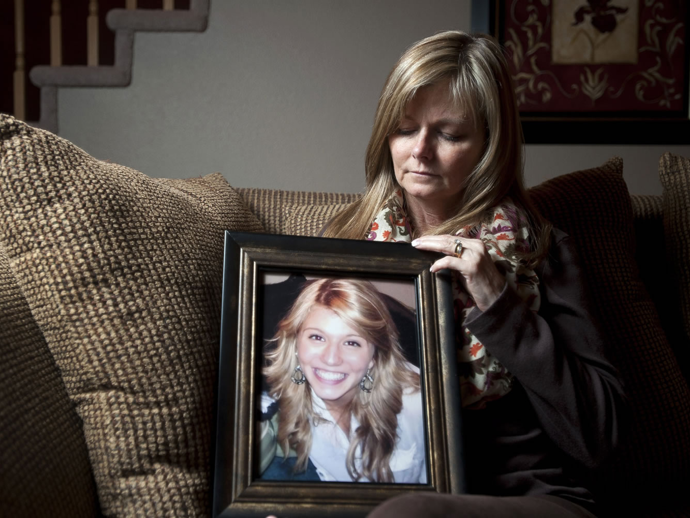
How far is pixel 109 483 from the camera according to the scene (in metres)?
0.87

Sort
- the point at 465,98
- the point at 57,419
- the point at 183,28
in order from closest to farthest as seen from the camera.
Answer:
the point at 57,419, the point at 465,98, the point at 183,28

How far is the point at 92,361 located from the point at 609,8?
210 cm

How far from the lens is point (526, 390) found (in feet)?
3.52

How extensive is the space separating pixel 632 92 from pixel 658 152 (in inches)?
9.5

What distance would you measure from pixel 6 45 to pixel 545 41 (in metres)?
2.10

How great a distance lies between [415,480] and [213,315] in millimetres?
402

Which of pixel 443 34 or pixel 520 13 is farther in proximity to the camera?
pixel 520 13

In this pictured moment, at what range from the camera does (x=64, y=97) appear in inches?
83.0

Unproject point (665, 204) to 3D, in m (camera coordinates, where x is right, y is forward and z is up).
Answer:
(0.80, 1.54, 0.14)

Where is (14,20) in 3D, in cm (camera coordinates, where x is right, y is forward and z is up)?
(-131, 243, 94)

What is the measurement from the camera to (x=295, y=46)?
6.98 feet

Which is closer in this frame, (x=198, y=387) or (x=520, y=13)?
(x=198, y=387)

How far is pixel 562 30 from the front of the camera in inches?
85.7

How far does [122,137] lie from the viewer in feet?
6.95

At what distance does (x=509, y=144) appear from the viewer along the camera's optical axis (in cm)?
122

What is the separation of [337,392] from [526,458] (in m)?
0.39

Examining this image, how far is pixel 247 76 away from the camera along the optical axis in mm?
2126

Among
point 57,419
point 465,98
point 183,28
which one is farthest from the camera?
point 183,28

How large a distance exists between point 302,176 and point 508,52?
0.85m

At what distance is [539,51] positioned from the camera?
218 centimetres

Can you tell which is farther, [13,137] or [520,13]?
[520,13]

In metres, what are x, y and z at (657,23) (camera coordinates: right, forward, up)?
(1.11, 2.17, 0.84)
